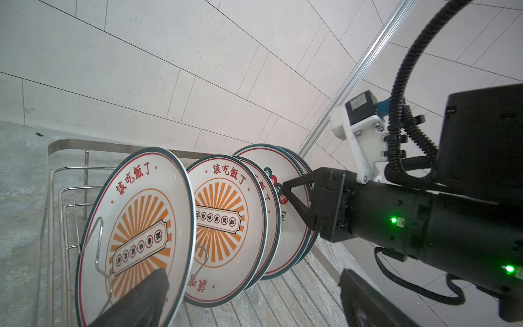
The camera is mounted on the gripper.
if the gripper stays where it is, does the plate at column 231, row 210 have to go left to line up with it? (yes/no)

No

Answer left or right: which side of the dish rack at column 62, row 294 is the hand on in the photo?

Right

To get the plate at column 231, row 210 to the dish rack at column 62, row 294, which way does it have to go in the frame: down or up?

Down

